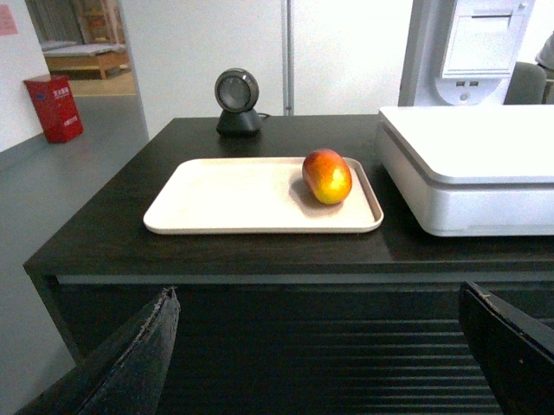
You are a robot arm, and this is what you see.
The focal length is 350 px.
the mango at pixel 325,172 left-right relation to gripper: Right
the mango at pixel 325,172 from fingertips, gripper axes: Right: 4.6 cm / down: 11.4 cm / forward: 34.6 cm
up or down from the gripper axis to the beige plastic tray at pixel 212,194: Down
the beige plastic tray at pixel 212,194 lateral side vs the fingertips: Left
